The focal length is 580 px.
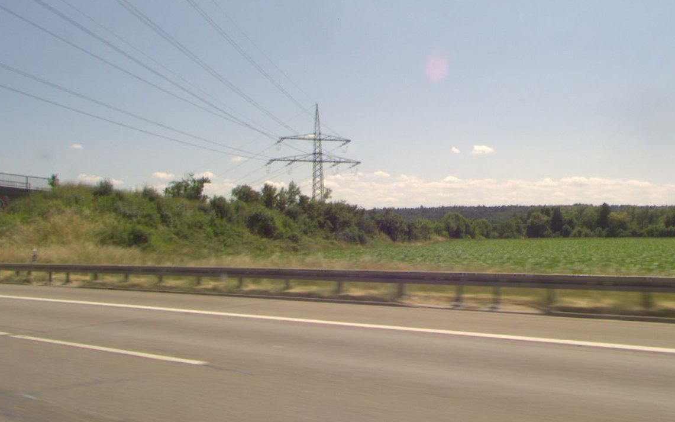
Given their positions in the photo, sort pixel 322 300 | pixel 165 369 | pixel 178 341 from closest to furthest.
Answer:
1. pixel 165 369
2. pixel 178 341
3. pixel 322 300

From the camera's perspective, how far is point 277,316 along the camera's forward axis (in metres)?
12.7

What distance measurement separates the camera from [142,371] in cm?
734

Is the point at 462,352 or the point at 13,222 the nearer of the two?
the point at 462,352

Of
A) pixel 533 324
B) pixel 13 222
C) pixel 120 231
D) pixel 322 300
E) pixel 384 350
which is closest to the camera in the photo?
pixel 384 350

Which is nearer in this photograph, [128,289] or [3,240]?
[128,289]

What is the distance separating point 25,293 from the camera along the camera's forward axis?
1997 cm

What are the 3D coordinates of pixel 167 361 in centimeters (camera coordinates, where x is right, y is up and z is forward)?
(-224, -193, 794)

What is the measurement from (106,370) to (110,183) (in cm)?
4751

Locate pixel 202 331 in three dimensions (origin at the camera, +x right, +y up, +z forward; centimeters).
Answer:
(-239, -208, 1060)

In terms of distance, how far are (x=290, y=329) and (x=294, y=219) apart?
64.6 m

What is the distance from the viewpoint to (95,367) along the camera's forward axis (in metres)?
7.72

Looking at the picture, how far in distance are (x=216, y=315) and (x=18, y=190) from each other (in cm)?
4245

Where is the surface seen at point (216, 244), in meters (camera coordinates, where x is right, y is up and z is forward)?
(-9.99, -2.73, 50.20)

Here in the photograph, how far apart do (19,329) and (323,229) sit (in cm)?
6680

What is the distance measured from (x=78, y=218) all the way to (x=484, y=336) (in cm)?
3949

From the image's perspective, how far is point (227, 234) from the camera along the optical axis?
183ft

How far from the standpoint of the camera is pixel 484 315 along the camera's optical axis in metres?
12.3

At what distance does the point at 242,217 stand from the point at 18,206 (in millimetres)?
21537

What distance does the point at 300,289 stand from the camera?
17.4 m

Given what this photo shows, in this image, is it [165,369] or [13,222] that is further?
[13,222]

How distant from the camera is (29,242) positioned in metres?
40.9

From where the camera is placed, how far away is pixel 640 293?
11.4 meters
